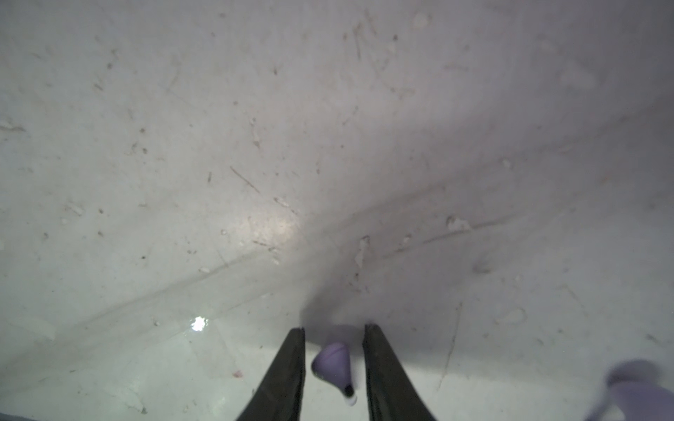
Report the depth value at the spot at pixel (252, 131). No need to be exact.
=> 8 centimetres.
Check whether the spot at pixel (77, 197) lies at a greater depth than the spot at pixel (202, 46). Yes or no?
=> Yes.
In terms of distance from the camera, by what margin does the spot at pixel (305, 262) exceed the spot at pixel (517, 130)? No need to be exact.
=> Around 2 centimetres deeper.
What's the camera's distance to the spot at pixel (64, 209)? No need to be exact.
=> Looks like 10 centimetres.
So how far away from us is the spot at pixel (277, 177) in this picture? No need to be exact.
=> It's roughly 8 centimetres from the lens.
